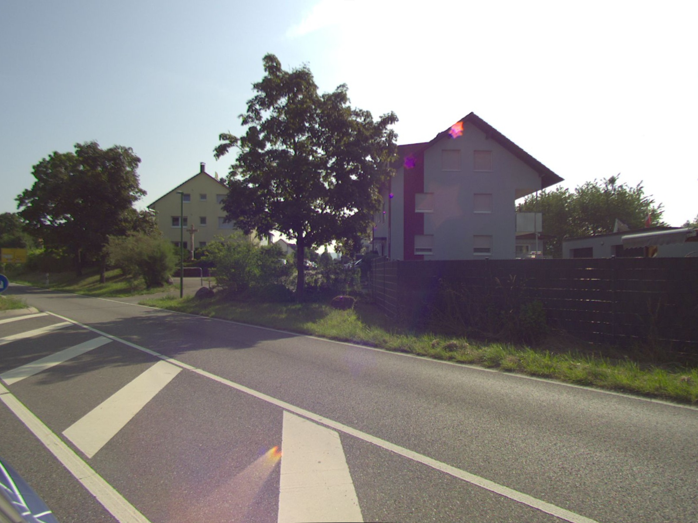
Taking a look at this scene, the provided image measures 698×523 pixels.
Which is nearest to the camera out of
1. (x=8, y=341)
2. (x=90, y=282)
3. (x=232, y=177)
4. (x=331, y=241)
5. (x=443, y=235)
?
(x=8, y=341)

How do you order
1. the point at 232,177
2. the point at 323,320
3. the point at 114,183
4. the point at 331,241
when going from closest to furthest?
1. the point at 323,320
2. the point at 331,241
3. the point at 232,177
4. the point at 114,183

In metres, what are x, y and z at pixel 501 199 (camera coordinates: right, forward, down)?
(9.82, 27.81, -3.88)

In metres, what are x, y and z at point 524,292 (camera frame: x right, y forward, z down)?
(3.65, 9.04, 0.63)

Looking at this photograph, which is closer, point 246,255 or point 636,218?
point 246,255

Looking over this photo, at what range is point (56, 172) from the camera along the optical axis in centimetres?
3141

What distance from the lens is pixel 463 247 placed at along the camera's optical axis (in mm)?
27542

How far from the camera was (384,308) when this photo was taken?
1430 centimetres

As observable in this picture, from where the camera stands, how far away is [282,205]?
1495cm

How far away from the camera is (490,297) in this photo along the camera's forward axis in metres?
9.60

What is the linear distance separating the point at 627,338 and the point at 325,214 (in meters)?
9.92

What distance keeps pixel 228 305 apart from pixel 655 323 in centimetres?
1366

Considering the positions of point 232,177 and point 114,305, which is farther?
point 114,305

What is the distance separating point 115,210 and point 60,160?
27.0 ft

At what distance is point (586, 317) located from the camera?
850 cm

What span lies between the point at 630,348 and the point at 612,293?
101cm

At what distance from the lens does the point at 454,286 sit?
10308mm

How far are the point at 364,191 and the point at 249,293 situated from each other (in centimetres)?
610

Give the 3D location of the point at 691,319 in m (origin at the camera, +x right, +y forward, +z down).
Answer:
(5.84, 7.38, 0.96)

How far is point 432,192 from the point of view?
90.5 ft

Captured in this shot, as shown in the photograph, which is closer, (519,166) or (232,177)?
(232,177)

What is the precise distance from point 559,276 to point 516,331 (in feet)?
4.54

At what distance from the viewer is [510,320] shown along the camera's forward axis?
357 inches
